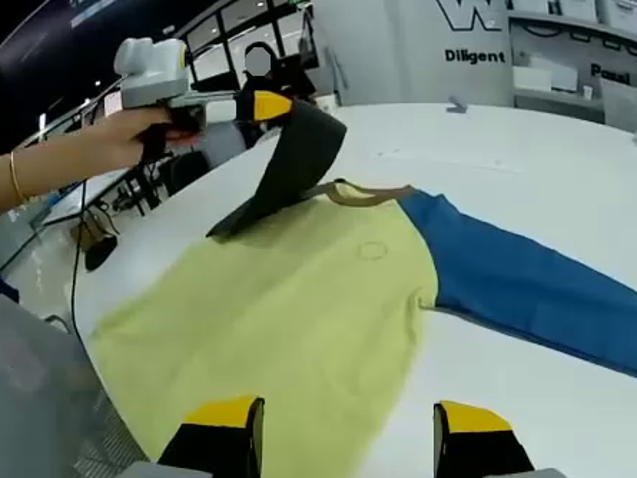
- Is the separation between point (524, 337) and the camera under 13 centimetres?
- nope
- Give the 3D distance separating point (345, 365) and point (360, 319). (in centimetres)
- Straight line: 4.6 centimetres.
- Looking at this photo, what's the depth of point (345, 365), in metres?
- Its depth is about 0.212 metres.
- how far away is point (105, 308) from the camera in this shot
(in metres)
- About 0.376 metres from the camera.
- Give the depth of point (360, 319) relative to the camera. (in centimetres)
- Approximately 24.6 centimetres.
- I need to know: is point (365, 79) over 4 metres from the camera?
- nope
